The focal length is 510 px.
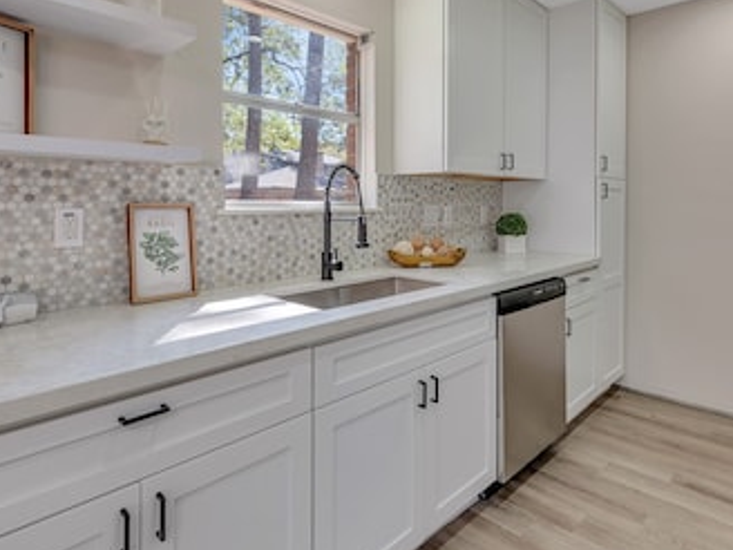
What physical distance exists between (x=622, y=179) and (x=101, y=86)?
2907mm

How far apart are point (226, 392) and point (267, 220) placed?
100 centimetres

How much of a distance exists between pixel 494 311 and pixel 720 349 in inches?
71.4

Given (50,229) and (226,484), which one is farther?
(50,229)

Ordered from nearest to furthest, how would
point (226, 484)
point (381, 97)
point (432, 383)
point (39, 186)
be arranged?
point (226, 484) < point (39, 186) < point (432, 383) < point (381, 97)

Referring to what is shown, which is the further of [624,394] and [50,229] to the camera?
[624,394]

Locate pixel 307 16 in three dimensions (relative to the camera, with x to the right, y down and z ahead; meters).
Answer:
(-0.25, -1.11, 2.25)

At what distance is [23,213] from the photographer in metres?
1.43

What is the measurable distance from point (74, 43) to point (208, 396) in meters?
1.13

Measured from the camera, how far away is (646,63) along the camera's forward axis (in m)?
3.16

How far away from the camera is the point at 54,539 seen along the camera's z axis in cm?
90

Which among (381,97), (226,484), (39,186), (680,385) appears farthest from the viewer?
(680,385)

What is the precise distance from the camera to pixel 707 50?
9.60 ft

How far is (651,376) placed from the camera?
127 inches

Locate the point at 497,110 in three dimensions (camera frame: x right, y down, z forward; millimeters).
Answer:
(696, -863, 2721)

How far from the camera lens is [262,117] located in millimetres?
2109

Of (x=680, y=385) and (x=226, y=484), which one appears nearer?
(x=226, y=484)

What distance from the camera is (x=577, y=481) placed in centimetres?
229

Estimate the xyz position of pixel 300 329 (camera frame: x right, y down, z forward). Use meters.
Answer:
(-0.16, 0.14, 1.27)

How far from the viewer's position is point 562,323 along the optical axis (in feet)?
8.05

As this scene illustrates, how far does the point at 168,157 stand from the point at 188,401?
766mm

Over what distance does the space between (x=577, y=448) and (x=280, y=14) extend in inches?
97.9

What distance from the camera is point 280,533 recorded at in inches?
50.0
